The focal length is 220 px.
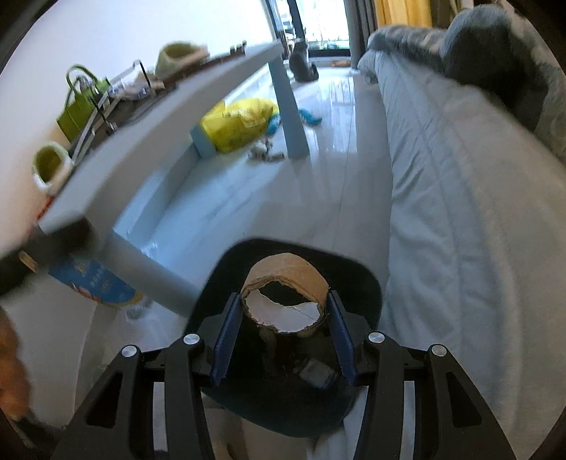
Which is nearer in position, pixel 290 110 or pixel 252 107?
pixel 290 110

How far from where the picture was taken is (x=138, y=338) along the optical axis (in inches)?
20.53

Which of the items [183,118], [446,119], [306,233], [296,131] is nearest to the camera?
[446,119]

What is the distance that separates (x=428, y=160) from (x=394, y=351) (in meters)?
0.23

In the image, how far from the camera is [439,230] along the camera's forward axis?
0.16 m

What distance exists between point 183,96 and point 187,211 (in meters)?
0.60

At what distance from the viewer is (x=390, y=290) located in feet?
0.78

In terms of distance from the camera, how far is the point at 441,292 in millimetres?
132

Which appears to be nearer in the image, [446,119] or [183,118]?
[446,119]

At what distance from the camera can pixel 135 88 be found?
0.34 meters

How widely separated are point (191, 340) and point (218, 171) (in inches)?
35.75

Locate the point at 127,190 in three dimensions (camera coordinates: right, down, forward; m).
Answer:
(-0.176, -0.046, 0.201)

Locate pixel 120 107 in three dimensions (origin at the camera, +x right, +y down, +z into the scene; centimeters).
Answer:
(-35.6, -27.5, 32.6)

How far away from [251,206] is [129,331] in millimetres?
606

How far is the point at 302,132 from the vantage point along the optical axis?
76.0 cm

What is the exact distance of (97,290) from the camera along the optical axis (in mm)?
457

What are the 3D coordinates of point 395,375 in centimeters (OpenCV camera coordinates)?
(3.6, 4.5, 5.1)

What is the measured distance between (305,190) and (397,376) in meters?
0.69

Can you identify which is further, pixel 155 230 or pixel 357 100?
pixel 357 100

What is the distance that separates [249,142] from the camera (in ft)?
3.16

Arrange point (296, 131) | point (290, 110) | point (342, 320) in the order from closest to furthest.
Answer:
point (342, 320)
point (290, 110)
point (296, 131)

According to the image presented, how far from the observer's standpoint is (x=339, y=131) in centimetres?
88.2
